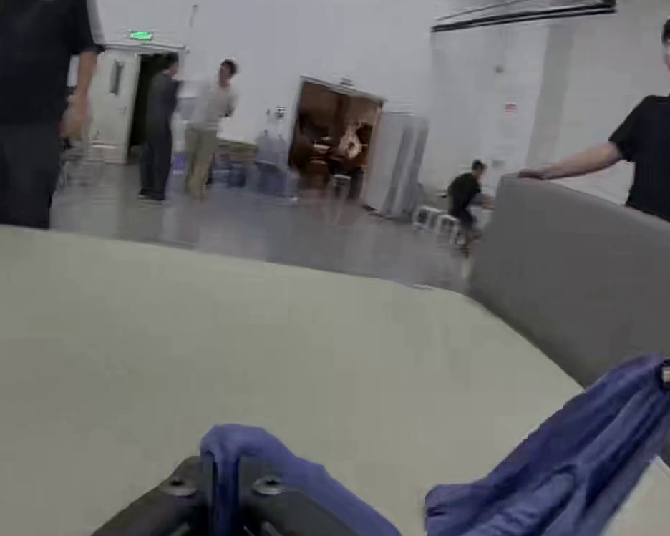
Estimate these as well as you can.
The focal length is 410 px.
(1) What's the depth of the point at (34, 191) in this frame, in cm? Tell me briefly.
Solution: In this image, the depth of the point at (34, 191) is roughly 112.9 centimeters.
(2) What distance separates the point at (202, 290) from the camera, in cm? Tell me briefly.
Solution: In camera coordinates, the point at (202, 290) has a depth of 100.7 centimeters.
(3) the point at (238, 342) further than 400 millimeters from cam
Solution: Yes
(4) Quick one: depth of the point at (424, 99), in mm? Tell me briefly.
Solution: Looking through the camera, the point at (424, 99) is about 7528 millimeters away.
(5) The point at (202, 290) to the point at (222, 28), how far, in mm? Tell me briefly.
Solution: Taking depth into account, the point at (202, 290) and the point at (222, 28) are 6535 millimeters apart.
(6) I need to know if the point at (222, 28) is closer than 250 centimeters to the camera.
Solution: No
